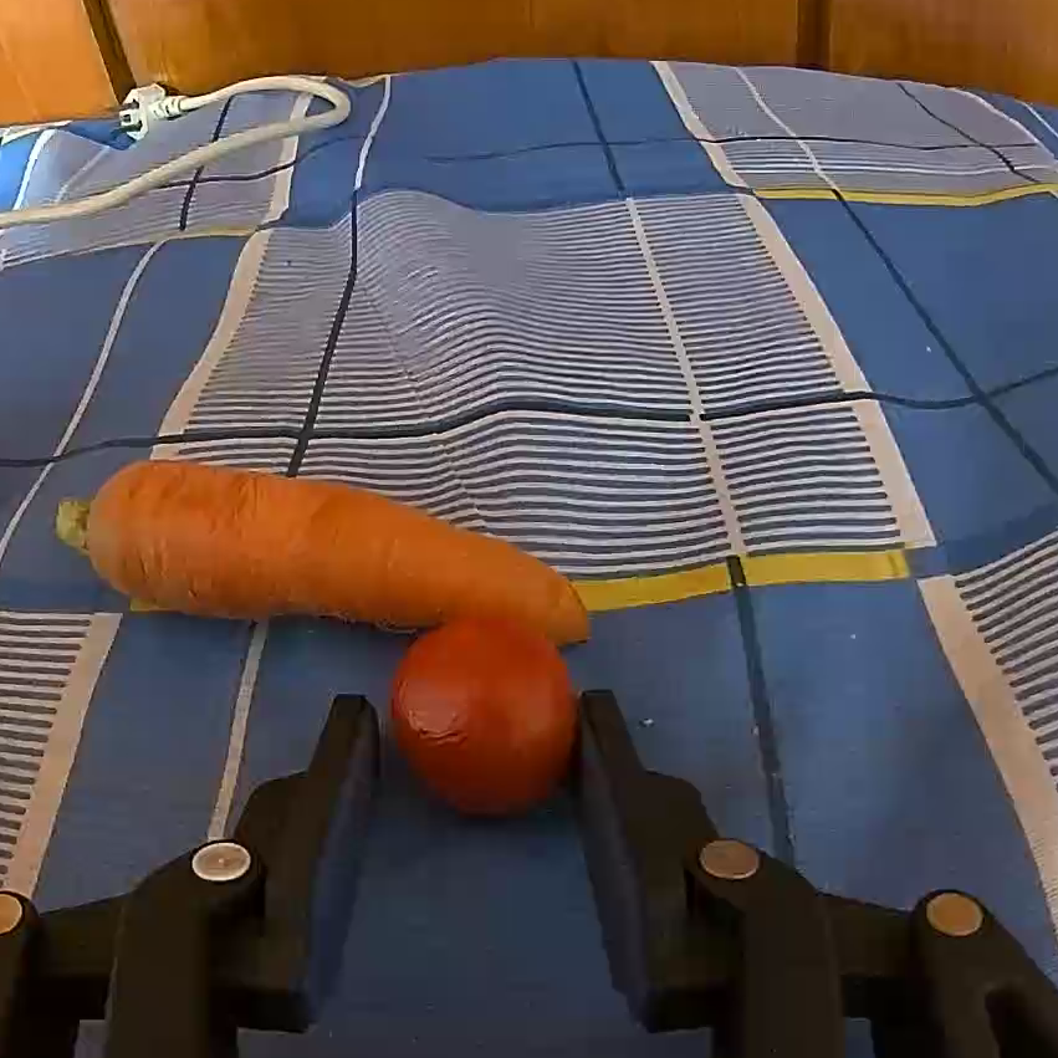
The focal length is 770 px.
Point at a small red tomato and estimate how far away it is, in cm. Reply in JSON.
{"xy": [484, 713], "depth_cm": 10.5}
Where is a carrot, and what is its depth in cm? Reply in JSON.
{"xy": [200, 538], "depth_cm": 13.0}
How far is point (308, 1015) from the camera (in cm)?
6.2
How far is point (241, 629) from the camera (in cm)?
14.3
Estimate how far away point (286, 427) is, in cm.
18.2
